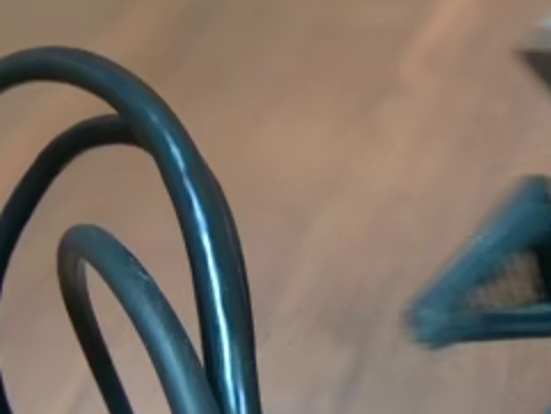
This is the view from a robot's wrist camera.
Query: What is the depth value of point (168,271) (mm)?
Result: 629
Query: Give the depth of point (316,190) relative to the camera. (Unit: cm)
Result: 66.1
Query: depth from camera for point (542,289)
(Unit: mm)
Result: 297
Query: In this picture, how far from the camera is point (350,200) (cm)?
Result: 64.8
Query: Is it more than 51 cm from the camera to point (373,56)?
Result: Yes.
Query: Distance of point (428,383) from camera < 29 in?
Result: Yes.
